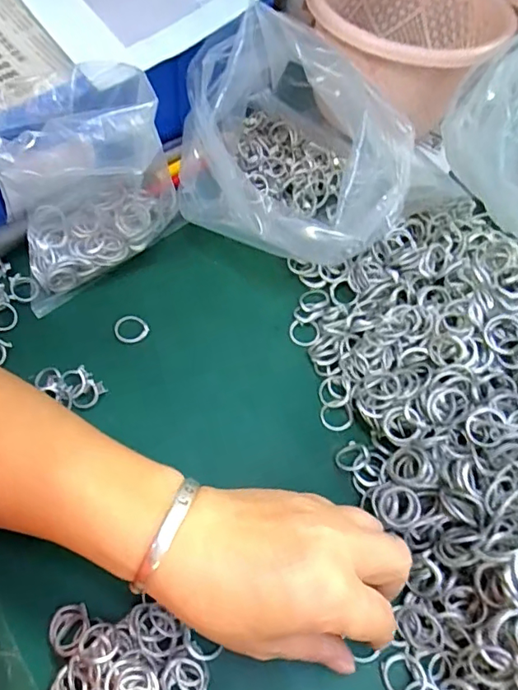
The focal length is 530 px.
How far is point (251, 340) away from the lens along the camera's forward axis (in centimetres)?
37.4

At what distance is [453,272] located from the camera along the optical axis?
35.6 cm

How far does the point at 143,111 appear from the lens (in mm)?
307

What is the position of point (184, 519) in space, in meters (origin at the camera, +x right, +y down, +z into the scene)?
(-0.032, 0.074, 0.216)

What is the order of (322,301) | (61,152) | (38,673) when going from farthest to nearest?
1. (322,301)
2. (61,152)
3. (38,673)

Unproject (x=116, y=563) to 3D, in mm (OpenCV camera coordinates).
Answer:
(-61, 93, 214)

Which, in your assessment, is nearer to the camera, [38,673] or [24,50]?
[38,673]

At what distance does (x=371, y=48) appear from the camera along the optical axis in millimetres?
387

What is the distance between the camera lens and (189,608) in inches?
8.04

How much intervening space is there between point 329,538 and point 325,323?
17.3 centimetres

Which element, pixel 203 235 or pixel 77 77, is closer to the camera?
pixel 77 77

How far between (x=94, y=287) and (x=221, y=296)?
9.2cm

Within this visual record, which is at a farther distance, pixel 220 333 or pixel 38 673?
pixel 220 333

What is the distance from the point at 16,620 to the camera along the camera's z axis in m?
0.262

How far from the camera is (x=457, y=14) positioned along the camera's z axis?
470mm

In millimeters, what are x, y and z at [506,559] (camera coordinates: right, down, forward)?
(114, 101, 251)

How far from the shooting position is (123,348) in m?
0.357

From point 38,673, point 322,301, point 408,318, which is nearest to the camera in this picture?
point 38,673

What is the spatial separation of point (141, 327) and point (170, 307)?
27 mm

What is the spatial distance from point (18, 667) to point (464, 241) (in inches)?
14.87

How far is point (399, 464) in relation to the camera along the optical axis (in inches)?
12.31

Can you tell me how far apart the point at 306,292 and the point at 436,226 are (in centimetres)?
10.1

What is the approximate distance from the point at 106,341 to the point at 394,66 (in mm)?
276
